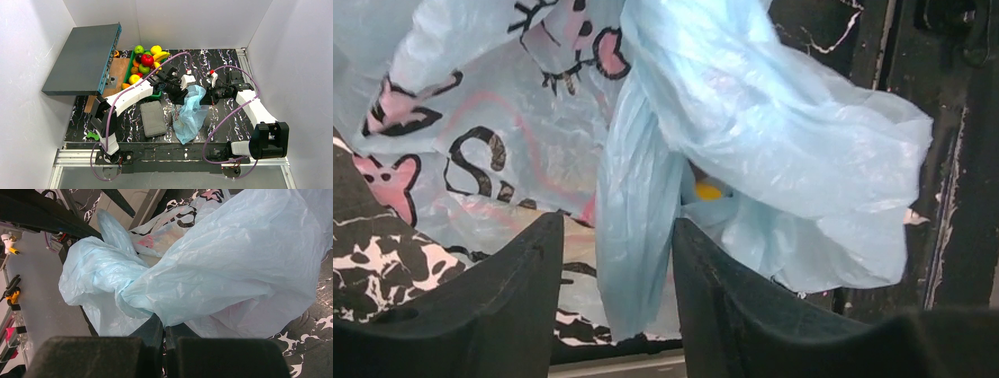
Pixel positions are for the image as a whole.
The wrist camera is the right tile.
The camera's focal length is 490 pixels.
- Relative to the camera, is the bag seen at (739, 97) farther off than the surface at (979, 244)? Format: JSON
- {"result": false}
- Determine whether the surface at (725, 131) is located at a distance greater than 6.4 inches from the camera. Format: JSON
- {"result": false}
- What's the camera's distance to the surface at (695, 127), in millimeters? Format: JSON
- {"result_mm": 105}
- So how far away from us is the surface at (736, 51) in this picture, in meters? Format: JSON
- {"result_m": 0.105}
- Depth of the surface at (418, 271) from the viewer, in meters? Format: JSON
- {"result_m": 0.270}
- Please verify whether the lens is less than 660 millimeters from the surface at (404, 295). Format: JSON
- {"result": true}
